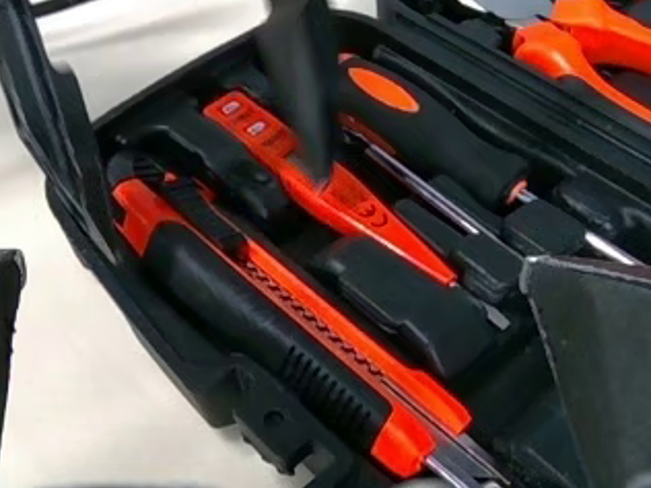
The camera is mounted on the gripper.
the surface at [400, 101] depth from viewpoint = 27.4 cm
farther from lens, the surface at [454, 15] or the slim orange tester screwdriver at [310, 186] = the surface at [454, 15]
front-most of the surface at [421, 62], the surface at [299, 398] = the surface at [299, 398]
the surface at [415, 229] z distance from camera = 24.9 cm
